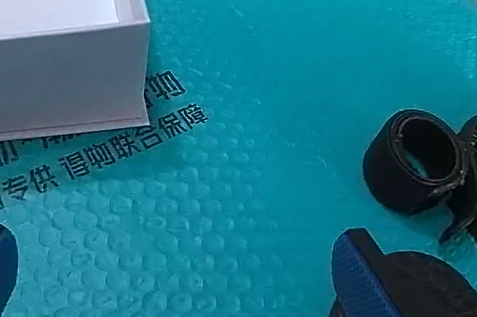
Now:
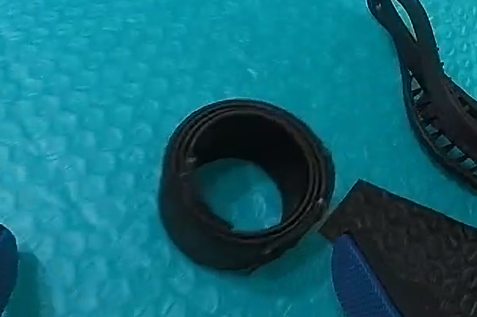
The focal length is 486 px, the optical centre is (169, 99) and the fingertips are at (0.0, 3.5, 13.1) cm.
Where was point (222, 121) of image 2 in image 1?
[413, 121]
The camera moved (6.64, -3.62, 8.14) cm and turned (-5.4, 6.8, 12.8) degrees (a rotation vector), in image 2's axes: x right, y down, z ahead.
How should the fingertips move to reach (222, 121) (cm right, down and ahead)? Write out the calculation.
Match in image 1: (413, 121)
Lens distortion: too large to triangulate
Depth by eye ≈ 12.3 cm
Right of the camera = (x − centre x) × depth / focal length = (222 − 169) × 12.3 / 486 = 1.3 cm
Down from the camera = (y − centre y) × depth / focal length = (121 − 99) × 12.3 / 486 = 0.6 cm
From the fingertips = (right, down, depth) − fingertips = (1.3, 0.6, 12.3) − (0.0, 3.5, 13.1) = (1.3, -2.9, -0.8) cm
Between the fingers? no
